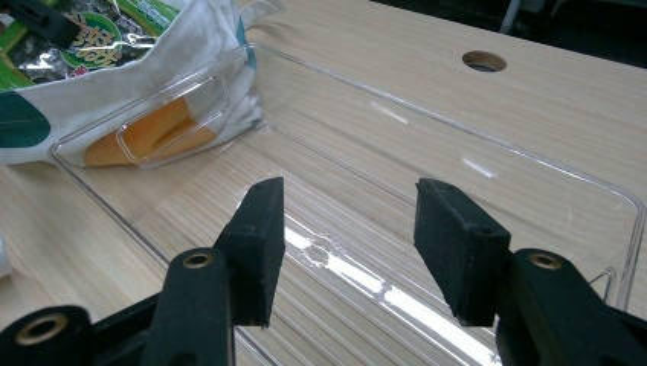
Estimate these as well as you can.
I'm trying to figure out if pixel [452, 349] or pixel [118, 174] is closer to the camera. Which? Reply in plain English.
Pixel [452, 349], by the look of it.

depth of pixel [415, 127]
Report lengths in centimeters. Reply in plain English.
30.4 cm from the camera.

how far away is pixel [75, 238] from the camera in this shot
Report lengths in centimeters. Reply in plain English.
Looks like 23.2 cm.

